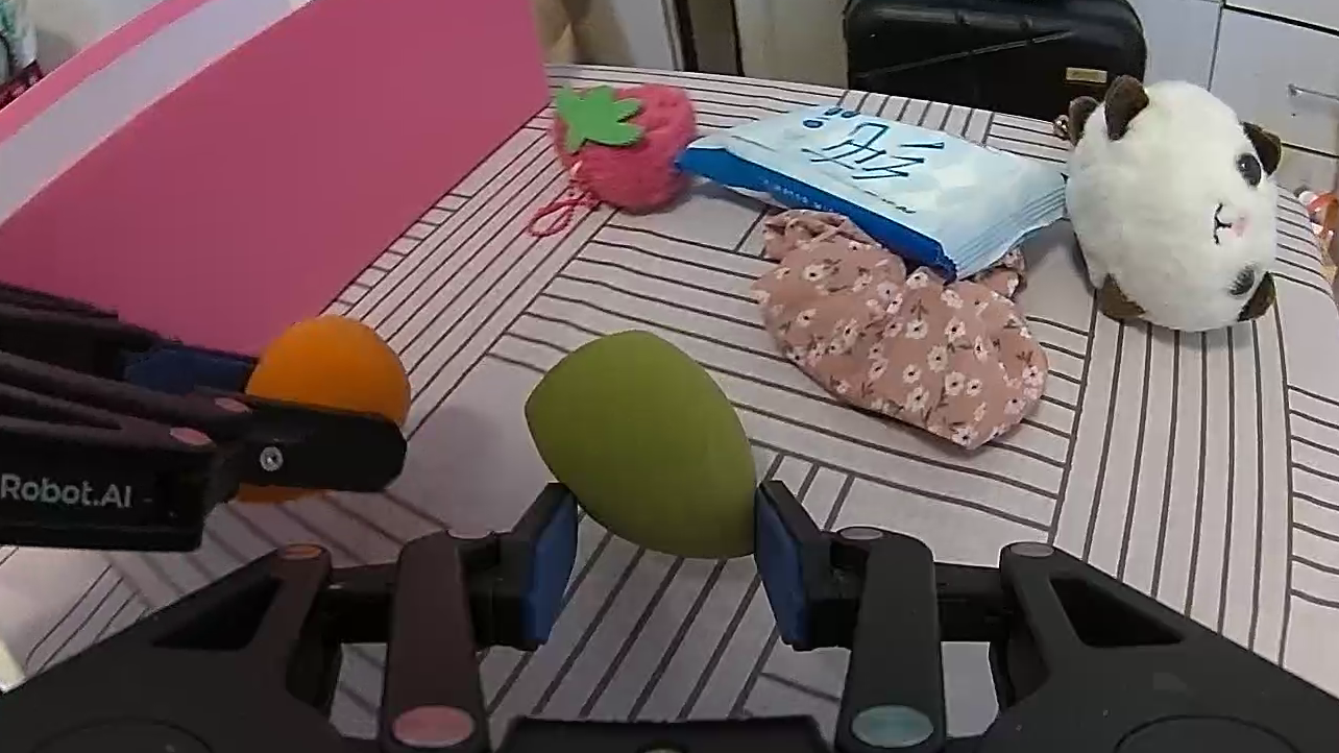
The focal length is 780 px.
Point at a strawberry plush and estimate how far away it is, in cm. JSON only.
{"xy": [619, 143], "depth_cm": 26.8}
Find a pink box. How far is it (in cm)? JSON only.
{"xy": [220, 162], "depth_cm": 22.0}
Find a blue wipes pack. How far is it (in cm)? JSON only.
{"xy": [950, 204], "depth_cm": 21.3}
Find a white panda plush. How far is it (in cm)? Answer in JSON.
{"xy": [1170, 180], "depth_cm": 17.3}
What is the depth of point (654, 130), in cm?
27.5
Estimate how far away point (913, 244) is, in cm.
20.4
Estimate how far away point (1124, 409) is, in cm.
18.7
